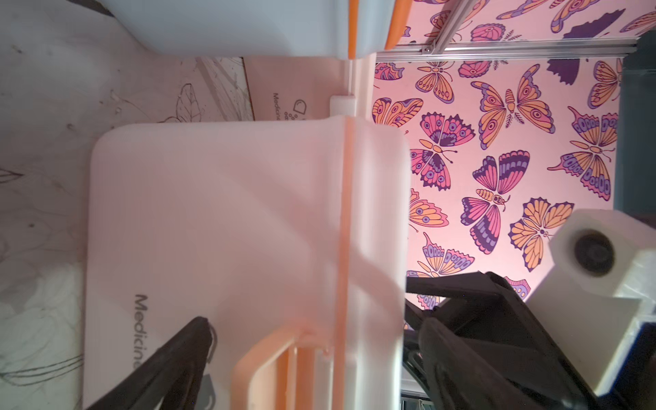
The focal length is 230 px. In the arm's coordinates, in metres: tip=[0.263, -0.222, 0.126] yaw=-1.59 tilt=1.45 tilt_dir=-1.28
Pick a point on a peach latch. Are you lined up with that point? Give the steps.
Peach latch: at (270, 358)
Spot straight below the gripper: (176, 318)
Offset right in the picture ≈ -0.022 m (as if seen from straight overhead; perspective puts the point's pixel right of the landing spot)
Offset up in the picture ≈ 0.007 m (as if seen from straight overhead; perspective puts the point's pixel below the landing spot)
Picture right, in the arm's axes = (cos(yaw), sin(yaw)) = (cos(-1.59), sin(-1.59)) = (-0.019, -1.000)
Picture up, in the arm's axes = (-sin(yaw), cos(yaw)) = (1.000, -0.019)
Move = offset right × picture right + offset up × picture up = -0.022 × (-0.019, -1.000) + 0.007 × (1.000, -0.019) = (0.007, 0.022) m
Target = tip + move = (0.263, -0.222) + (0.007, 0.022) = (0.270, -0.200) m
Distance to move = √(0.007² + 0.022²) = 0.023 m
Lined up (within 0.02 m)? 0.023 ≥ 0.02, so no
